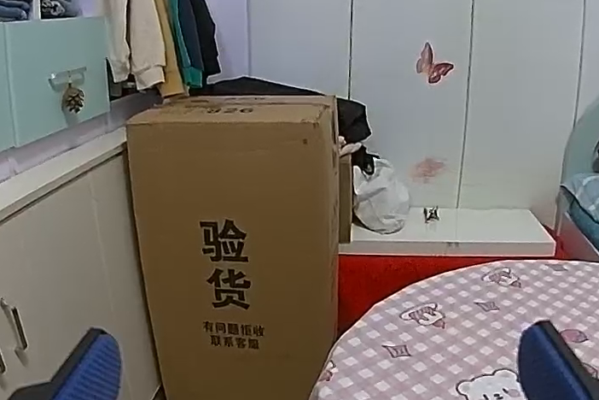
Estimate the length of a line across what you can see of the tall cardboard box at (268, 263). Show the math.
Real span ≈ 45.7 cm
Edge pixels: (142, 267), (337, 261)
Span in the image = sqrt((337 - 142)^2 + (267 - 261)^2) = 195 px
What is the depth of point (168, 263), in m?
1.175
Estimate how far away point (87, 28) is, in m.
1.065
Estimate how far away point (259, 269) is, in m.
1.155
